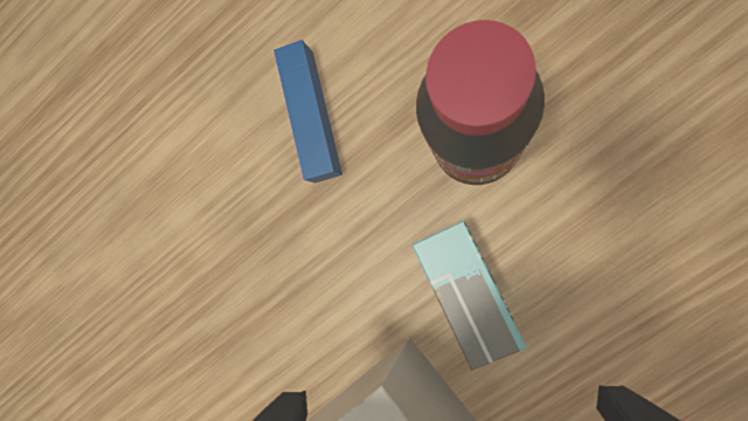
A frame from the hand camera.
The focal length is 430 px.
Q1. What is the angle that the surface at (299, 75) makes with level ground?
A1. 0°.

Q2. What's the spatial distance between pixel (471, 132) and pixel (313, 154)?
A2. 109mm.

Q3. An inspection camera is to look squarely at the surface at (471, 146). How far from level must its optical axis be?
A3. 24°.

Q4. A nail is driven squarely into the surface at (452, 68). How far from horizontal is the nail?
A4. 90°.

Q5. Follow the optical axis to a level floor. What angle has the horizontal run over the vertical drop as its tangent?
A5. 13°.

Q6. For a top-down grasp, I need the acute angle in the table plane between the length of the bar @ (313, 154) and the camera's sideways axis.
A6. 76°.

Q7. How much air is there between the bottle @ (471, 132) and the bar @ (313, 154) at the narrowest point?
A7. 50mm.

